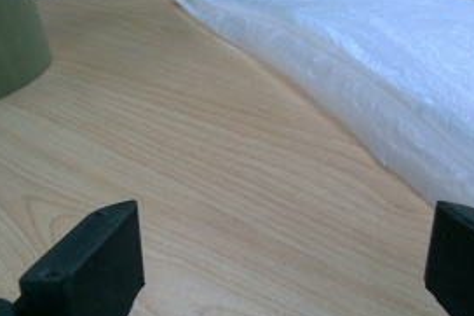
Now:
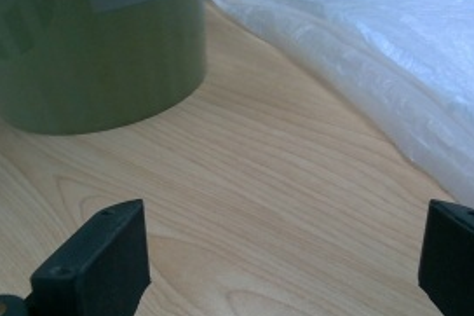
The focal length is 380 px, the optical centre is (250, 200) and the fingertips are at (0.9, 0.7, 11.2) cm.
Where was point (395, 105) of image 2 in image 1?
[366, 108]
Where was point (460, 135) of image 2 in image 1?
[430, 137]
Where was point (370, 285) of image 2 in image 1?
[344, 294]
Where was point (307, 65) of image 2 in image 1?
[280, 71]
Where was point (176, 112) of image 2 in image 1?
[147, 124]
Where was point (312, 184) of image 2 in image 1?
[285, 192]
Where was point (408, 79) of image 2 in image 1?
[378, 82]
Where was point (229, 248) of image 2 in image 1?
[202, 264]
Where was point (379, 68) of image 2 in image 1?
[348, 72]
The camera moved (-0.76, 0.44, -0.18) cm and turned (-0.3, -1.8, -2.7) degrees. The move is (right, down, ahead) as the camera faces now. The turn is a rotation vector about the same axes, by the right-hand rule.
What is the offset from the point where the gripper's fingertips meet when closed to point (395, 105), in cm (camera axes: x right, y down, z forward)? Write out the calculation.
Match in image 1: (366, 108)
Lens distortion: small, but the parallax is too slight for a reliable depth
Estimated depth ≈ 24.0 cm
Right of the camera = (x − centre x) × depth / focal length = (395 − 250) × 24.0 / 380 = 9.2 cm
Down from the camera = (y − centre y) × depth / focal length = (105 − 200) × 24.0 / 380 = -6.0 cm
From the fingertips = (right, down, depth) − fingertips = (9.2, -6.0, 24.0) − (0.9, 0.7, 11.2) = (8.3, -6.7, 12.8) cm
Would closing now pinch that exact spot? no
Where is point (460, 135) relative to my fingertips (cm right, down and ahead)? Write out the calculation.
Match in image 1: (430, 137)
Lens distortion: small
Corrected for the turn = (430, 137) rotated by (0.3, 1.8, 2.7) degrees = (448, 143)
Disparity in x = 448 − 460 = -12 px
Pixels from centre = 448 − 250 = 198 px
Depth = (focal length × move right − pixels from centre × move ahead) / disparity = (380 × (-0.76) − 198 × (-0.18)) / (-12) = (-288.8 − (-35.64)) / (-12) = -253.16 / (-12) = 21.1 cm
Right of the camera = (x − centre x) × depth / focal length = (460 − 250) × 21.1 / 380 = 11.7 cm
Down from the camera = (y − centre y) × depth / focal length = (135 − 200) × 21.1 / 380 = -3.6 cm
From the fingertips = (right, down, depth) − fingertips = (11.7, -3.6, 21.1) − (0.9, 0.7, 11.2) = (10.8, -4.3, 9.9) cm
Would closing now pinch that exact spot? no
